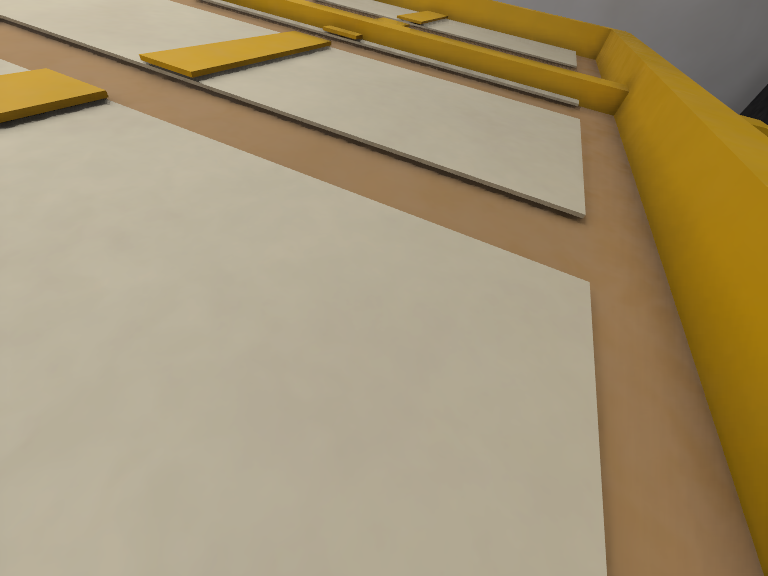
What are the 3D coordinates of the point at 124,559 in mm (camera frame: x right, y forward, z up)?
(-81, 95, -84)

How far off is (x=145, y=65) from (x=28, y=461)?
46.6cm

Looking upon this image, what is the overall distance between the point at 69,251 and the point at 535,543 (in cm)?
26.5

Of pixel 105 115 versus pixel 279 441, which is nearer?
pixel 279 441

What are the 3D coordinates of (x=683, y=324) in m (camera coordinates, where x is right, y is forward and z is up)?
(0.211, 0.216, -0.026)

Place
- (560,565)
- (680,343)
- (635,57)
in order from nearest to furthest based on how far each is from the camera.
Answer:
(560,565), (680,343), (635,57)

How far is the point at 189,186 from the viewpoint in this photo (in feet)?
0.74

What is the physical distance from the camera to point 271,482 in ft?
0.37

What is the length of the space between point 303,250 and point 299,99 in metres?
0.28

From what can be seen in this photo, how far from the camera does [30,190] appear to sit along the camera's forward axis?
19.9 centimetres

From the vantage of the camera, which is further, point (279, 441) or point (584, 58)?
point (584, 58)

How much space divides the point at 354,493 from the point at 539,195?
0.30m

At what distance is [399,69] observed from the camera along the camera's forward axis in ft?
1.77

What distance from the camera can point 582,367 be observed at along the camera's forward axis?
16.9 cm

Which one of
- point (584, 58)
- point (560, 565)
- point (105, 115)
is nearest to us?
point (560, 565)

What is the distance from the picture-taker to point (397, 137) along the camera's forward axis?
0.34 m

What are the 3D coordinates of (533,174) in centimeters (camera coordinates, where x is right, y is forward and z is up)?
(16.0, 32.7, 12.2)

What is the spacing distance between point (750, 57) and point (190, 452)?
7.167ft

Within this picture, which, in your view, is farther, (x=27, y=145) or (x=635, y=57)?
(x=635, y=57)

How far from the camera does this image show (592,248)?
10.44 inches

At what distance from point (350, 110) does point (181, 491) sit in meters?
0.39

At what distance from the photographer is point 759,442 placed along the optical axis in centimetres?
14.4

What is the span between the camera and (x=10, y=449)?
109mm
